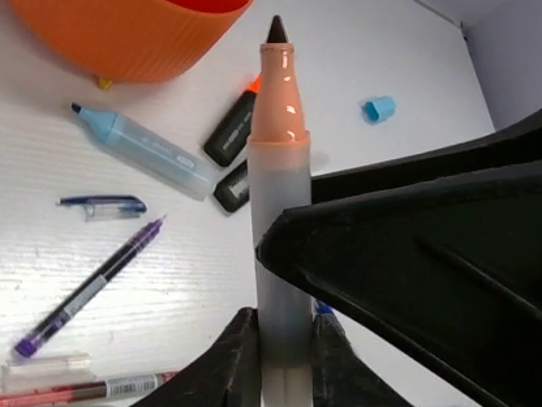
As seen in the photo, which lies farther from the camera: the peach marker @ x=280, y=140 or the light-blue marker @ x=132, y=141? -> the light-blue marker
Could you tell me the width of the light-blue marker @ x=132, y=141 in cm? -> approx. 2.4 centimetres
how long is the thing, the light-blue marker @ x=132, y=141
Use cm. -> approx. 9.9 centimetres
